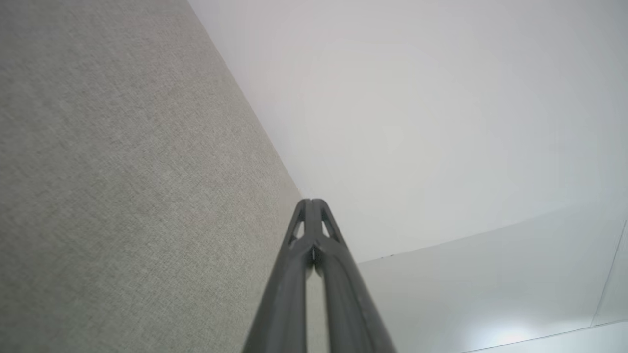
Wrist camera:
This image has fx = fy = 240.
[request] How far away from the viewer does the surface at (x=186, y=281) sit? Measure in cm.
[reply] 18.4 cm
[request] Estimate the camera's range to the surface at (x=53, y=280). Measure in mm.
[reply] 117 mm
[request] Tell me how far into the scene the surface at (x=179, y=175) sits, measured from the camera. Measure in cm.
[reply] 21.3 cm
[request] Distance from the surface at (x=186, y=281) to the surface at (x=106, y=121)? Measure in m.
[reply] 0.133 m
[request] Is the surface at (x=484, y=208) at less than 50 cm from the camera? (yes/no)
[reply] no
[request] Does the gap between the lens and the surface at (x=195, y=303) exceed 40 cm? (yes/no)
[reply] no
